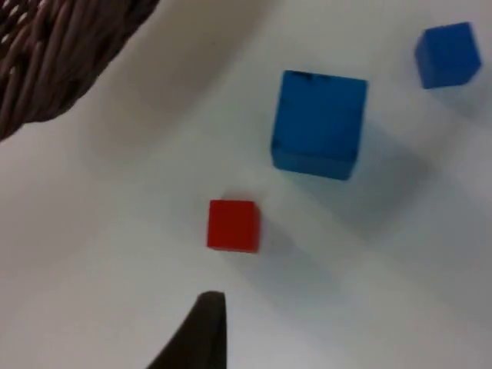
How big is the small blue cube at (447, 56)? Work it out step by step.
Physical span ≈ 3.9 cm
Opposite edges: (441, 26), (453, 85)
Apparent span = sqrt((453 - 441)^2 + (85 - 26)^2) = 60 px
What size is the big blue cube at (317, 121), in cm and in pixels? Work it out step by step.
Physical span ≈ 6.3 cm
Opposite edges: (310, 174), (325, 74)
Apparent span = sqrt((325 - 310)^2 + (174 - 74)^2) = 101 px
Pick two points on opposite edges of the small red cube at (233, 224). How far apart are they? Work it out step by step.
Physical span ≈ 3.1 cm
Opposite edges: (232, 251), (235, 200)
Apparent span = sqrt((235 - 232)^2 + (251 - 200)^2) = 51 px
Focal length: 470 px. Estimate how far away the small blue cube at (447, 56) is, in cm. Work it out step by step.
Depth = focal length * physical span / apparent span = 470 * 3.9 / 60 = 30.6 cm
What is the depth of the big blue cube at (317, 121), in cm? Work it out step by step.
Depth = focal length * physical span / apparent span = 470 * 6.3 / 101 = 29.3 cm
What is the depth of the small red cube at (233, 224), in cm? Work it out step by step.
Depth = focal length * physical span / apparent span = 470 * 3.1 / 51 = 28.6 cm
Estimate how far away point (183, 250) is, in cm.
31.3
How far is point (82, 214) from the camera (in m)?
0.33
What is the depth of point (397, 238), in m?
0.30
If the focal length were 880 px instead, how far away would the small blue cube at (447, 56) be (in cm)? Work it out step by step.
Depth = focal length * physical span / apparent span = 880 * 3.9 / 60 = 57.2 cm
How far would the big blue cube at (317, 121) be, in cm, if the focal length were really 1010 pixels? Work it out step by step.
Depth = focal length * physical span / apparent span = 1010 * 6.3 / 101 = 63.0 cm
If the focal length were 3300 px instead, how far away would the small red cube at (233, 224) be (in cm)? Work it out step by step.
Depth = focal length * physical span / apparent span = 3300 * 3.1 / 51 = 200.6 cm
